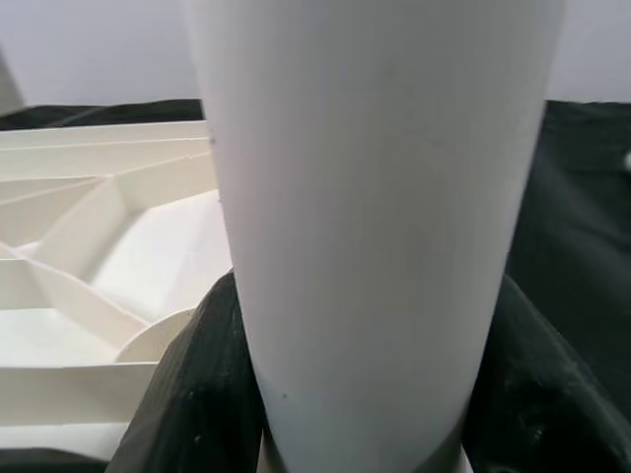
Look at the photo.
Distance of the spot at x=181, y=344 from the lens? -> approx. 0.06 m
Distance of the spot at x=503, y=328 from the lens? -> approx. 0.06 m
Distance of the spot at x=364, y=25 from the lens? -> approx. 0.05 m
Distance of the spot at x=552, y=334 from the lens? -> approx. 0.06 m
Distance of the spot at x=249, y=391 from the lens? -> approx. 0.06 m
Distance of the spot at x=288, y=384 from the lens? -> approx. 0.06 m
